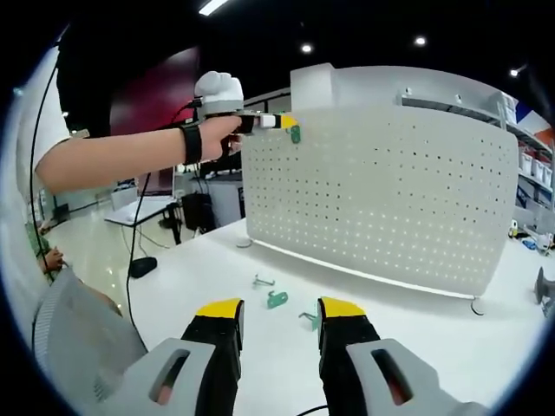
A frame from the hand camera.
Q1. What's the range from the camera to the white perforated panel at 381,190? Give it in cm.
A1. 31.5 cm

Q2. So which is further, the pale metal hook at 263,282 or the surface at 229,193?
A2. the surface at 229,193

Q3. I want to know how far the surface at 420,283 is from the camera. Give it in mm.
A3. 297 mm

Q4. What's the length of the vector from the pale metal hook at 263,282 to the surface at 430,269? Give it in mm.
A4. 373 mm

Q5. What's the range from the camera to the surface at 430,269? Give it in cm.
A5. 27.8 cm

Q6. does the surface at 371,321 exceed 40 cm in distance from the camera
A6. nope

